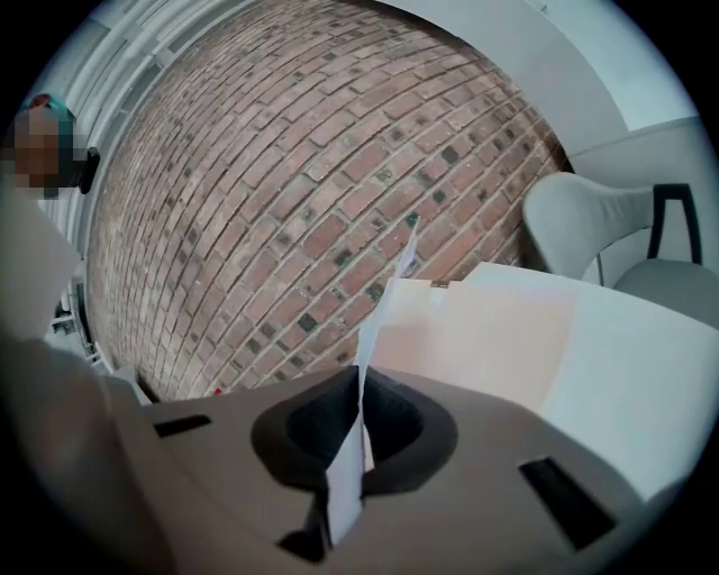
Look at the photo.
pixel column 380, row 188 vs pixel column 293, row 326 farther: pixel column 293, row 326
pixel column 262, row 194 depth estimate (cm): 34.6
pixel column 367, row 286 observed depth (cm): 38.9
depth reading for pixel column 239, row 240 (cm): 36.7
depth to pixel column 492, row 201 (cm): 34.4
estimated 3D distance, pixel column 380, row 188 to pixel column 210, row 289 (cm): 52.3
